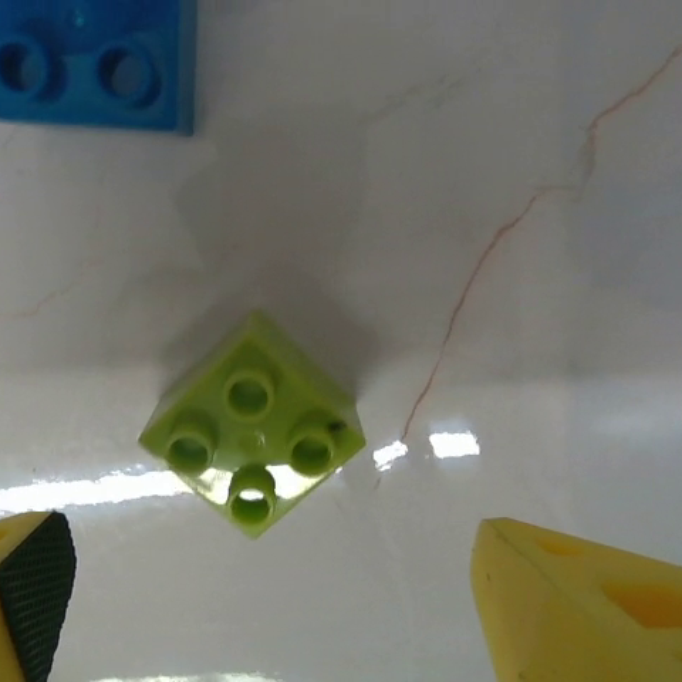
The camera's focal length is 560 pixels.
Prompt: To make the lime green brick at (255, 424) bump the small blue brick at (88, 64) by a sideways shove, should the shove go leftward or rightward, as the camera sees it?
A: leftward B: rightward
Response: A

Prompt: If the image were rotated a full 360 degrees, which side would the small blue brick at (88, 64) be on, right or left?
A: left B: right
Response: A

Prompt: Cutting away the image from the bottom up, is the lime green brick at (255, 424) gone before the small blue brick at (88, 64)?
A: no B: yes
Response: B

